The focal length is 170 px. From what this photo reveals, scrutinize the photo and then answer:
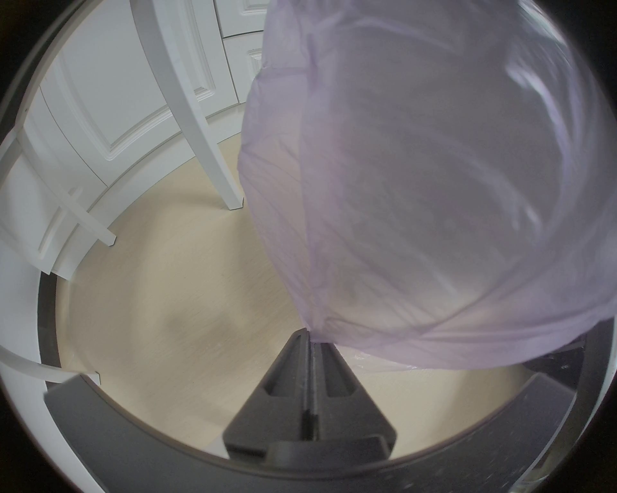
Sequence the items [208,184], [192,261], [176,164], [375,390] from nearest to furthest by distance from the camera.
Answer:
[375,390] → [192,261] → [208,184] → [176,164]

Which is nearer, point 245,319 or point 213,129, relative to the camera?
point 245,319

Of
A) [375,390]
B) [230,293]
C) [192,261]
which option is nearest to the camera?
[375,390]

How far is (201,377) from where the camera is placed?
0.157 metres

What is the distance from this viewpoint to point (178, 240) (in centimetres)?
25.2

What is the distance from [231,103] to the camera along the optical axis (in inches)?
12.76

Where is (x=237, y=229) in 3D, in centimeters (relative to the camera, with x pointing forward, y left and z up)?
(25.5, 11.4, 3.0)

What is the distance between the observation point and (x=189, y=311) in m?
0.197

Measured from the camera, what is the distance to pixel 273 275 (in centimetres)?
21.8

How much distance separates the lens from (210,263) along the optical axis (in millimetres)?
229

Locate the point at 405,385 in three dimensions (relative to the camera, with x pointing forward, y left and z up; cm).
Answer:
(14.5, -11.7, -16.7)

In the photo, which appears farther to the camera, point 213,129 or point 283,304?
point 213,129

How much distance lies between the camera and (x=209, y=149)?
0.555 feet

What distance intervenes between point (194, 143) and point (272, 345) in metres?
0.259

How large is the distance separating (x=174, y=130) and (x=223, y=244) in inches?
13.44

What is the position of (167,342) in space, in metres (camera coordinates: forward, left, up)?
(0.176, 0.205, -0.138)

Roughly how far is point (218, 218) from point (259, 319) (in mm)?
188

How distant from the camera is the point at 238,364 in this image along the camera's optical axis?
0.168 metres

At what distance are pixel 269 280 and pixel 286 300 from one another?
0.036 m

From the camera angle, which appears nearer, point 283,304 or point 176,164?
point 283,304

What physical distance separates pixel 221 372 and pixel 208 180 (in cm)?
35.8

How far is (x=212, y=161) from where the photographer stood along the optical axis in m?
0.185

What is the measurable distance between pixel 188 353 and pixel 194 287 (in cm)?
9.6
